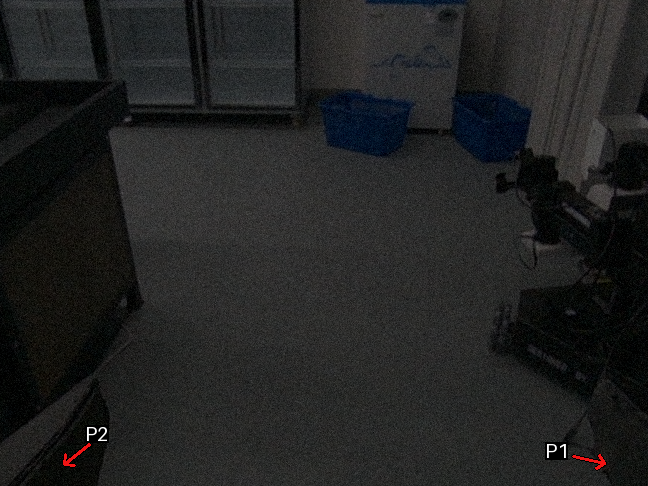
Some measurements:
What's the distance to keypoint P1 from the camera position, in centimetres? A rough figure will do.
approximately 10 cm
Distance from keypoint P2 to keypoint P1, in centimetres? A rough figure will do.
approximately 8 cm
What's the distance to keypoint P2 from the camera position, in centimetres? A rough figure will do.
approximately 8 cm
